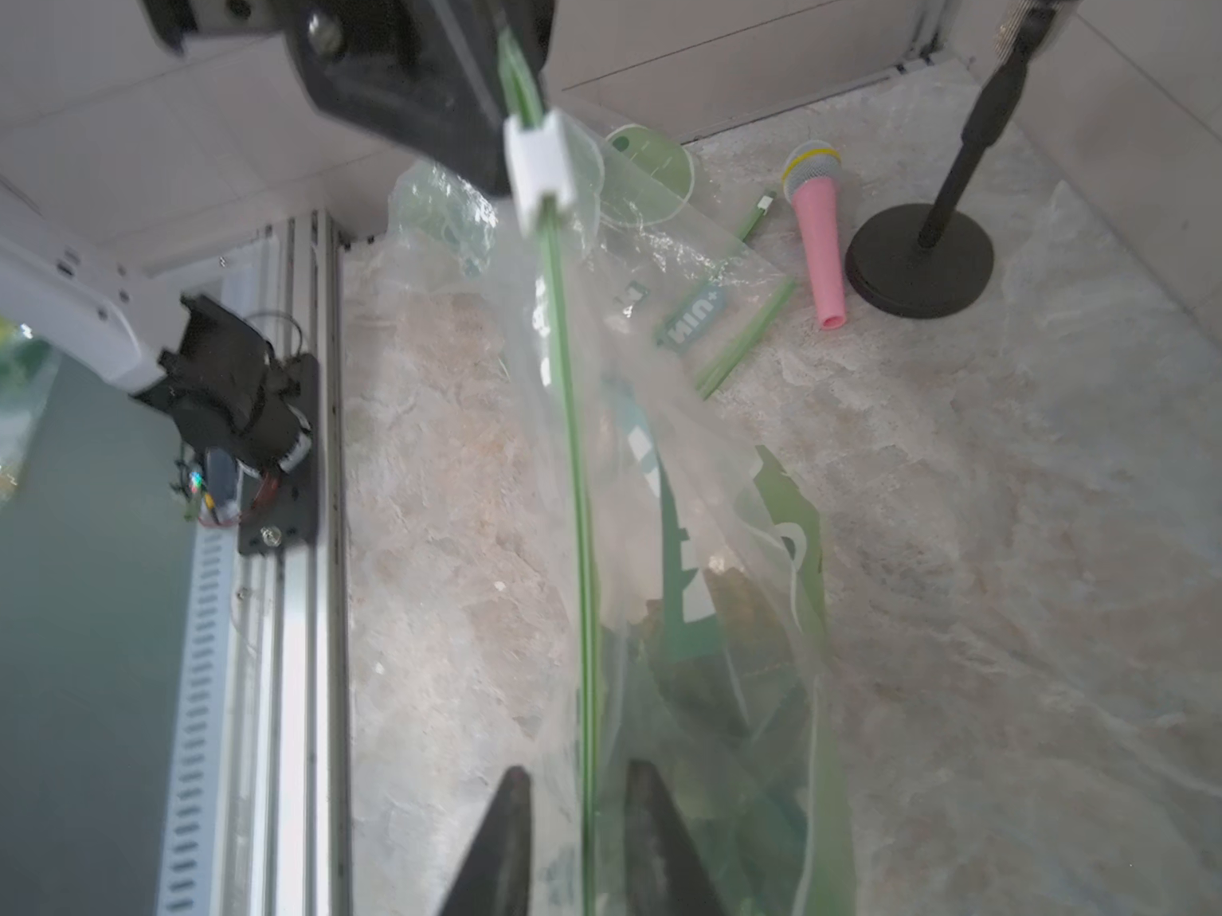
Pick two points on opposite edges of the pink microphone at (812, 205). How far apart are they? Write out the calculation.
True size ≈ 16.4 cm
Edge pixels: (810, 141), (816, 310)
Size in the image = √((816 - 810)² + (310 - 141)²) = 169 px
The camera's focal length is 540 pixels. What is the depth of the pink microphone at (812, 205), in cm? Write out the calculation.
Distance = focal length · true size / size in the image = 540 · 16.4 / 169 = 52.4 cm
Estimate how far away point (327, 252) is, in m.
0.64
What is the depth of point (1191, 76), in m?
0.39
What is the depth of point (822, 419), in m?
0.45
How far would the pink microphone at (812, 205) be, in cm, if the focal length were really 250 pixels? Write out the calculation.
Distance = focal length · true size / size in the image = 250 · 16.4 / 169 = 24.3 cm
